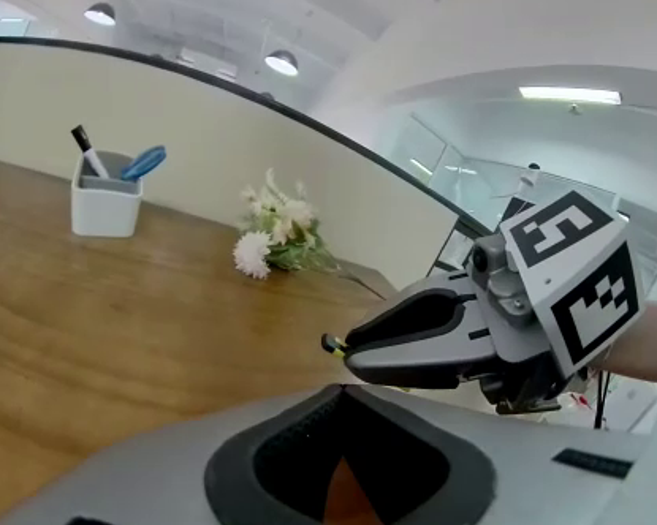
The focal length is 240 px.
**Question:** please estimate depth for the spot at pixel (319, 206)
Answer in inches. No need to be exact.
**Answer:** 21 in

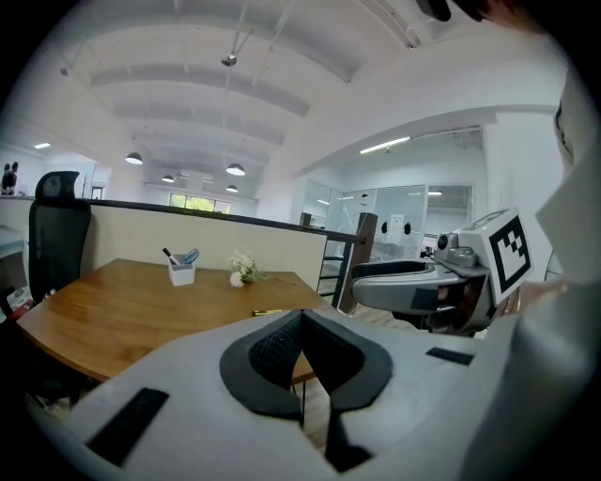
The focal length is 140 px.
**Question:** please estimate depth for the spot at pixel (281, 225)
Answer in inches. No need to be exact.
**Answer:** 33 in

